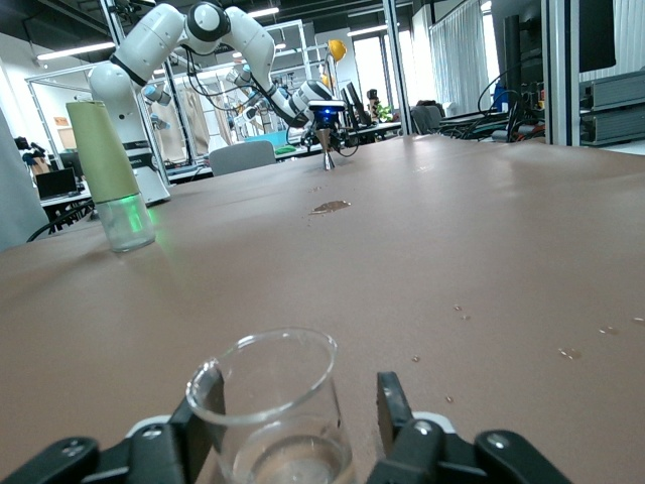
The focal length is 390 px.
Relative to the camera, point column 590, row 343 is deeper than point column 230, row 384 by 4.4 cm.
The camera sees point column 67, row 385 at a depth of 26.5 cm.
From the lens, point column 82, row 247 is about 75.0 cm away.
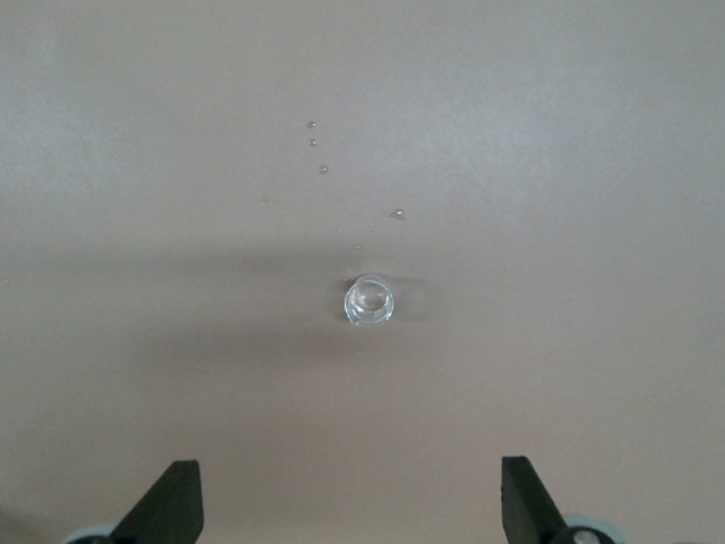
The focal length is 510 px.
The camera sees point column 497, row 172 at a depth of 55.7 cm.
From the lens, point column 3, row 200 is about 59.6 cm away.
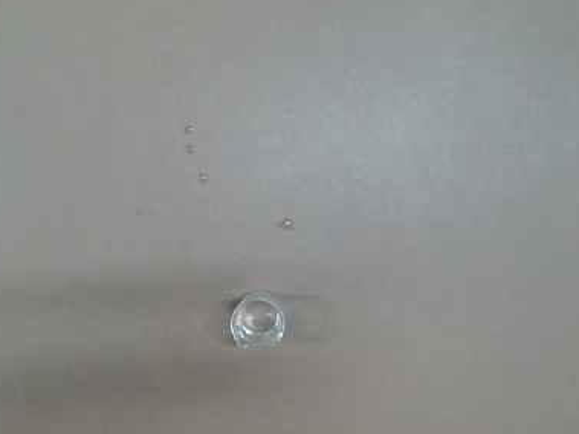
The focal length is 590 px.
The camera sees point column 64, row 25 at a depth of 59.1 cm.
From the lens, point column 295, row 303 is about 60.5 cm away.
